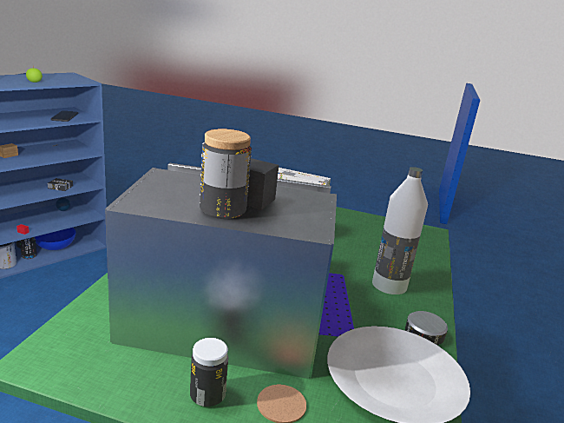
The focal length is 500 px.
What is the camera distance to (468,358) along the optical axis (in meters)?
2.019

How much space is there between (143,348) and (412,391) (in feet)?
1.680

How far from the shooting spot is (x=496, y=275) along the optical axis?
8.806 feet

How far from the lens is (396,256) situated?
3.928 feet

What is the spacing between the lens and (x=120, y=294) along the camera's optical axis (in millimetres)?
910

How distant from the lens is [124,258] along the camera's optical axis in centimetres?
87.8

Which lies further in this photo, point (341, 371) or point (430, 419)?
point (341, 371)

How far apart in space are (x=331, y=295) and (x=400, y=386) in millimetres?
308

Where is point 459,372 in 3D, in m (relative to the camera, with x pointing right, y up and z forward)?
(0.340, -0.308, 0.965)

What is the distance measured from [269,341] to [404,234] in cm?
44.5

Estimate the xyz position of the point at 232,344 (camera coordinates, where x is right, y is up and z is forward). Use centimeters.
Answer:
(-9.3, -24.6, 92.3)

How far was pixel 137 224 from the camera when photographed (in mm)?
848

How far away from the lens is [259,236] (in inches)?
32.64

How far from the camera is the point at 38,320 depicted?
1931 millimetres

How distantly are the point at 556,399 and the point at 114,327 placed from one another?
5.497 ft

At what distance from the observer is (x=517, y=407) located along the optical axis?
5.885 ft

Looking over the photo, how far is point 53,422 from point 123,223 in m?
0.997

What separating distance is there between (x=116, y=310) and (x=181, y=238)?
21.0 cm

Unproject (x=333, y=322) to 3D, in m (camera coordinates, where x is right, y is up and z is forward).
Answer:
(0.113, -0.245, 1.102)
